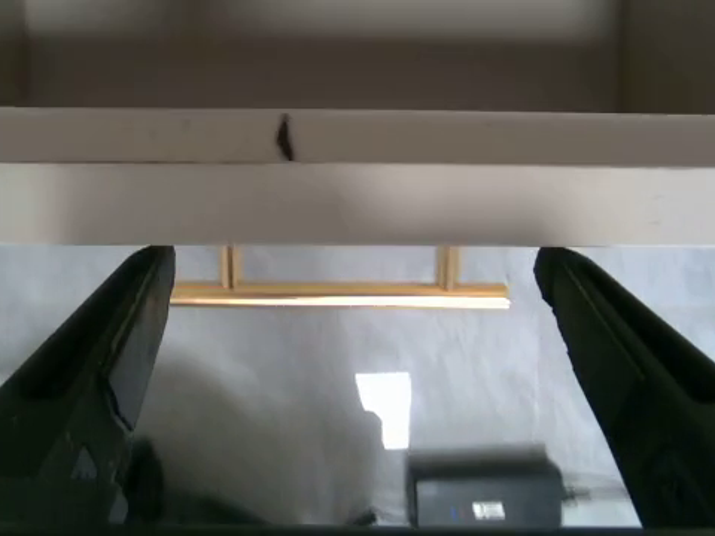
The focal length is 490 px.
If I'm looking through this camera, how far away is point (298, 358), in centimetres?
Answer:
Looks like 67.9 cm.
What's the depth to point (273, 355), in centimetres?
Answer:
Depth: 67.7 cm.
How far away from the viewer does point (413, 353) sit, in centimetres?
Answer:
Roughly 69.4 cm.
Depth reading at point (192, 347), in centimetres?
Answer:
Estimated at 67.0 cm.
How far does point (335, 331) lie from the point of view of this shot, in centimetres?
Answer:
68.2 cm from the camera.
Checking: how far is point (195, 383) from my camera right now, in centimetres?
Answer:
66.9 cm or so.
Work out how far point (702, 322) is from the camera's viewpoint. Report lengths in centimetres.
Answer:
Its depth is about 71.7 cm.
